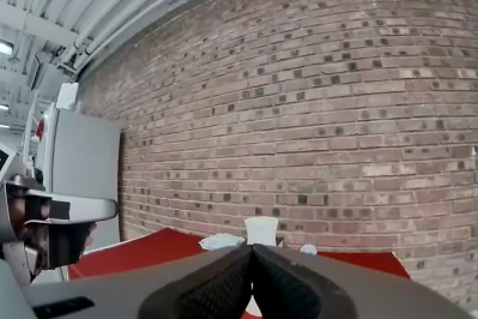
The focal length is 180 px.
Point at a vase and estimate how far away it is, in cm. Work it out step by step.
Position in the image: (260, 233)
Opposite edges: (246, 229), (276, 231)
Apparent span = sqrt((276 - 246)^2 + (231 - 229)^2) = 30 px
True span ≈ 6.9 cm
Depth = focal length * true span / apparent span = 180 * 6.9 / 30 = 41.4 cm
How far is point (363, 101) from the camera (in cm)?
68.7
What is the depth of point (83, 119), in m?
0.967
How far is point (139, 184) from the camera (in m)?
1.199
